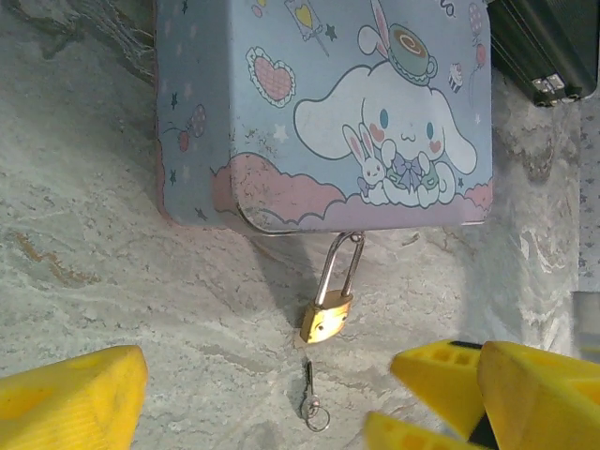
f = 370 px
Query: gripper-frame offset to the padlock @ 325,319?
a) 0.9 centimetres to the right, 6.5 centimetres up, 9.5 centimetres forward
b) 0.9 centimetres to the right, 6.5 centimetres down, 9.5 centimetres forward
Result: b
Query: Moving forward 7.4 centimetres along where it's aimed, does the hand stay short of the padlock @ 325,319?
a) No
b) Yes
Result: b
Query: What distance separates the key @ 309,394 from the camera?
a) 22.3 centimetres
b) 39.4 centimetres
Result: a
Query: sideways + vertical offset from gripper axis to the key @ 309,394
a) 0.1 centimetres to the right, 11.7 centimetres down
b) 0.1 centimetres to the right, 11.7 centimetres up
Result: a
